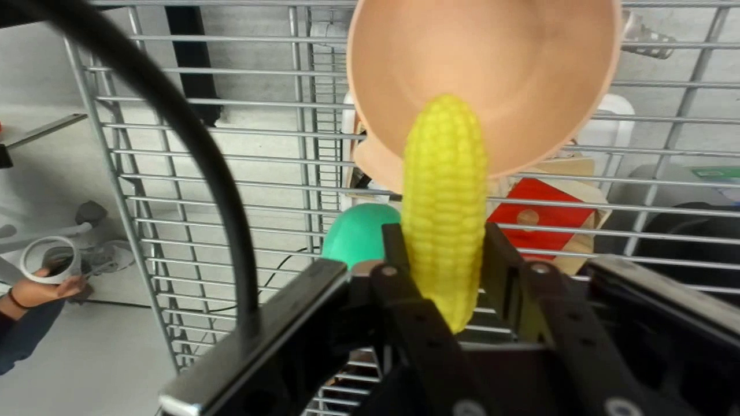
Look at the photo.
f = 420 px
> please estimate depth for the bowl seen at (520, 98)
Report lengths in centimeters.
24.3 cm
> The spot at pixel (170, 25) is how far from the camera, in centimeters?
91.3 cm
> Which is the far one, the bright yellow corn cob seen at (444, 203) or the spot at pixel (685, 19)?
the spot at pixel (685, 19)
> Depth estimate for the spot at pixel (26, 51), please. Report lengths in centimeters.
106.4 cm
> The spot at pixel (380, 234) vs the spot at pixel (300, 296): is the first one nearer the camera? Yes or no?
no
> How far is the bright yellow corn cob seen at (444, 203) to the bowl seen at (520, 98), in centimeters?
12.8 cm
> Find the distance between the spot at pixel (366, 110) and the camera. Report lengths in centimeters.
21.7 cm
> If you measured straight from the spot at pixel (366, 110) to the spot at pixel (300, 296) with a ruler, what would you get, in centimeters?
13.1 cm
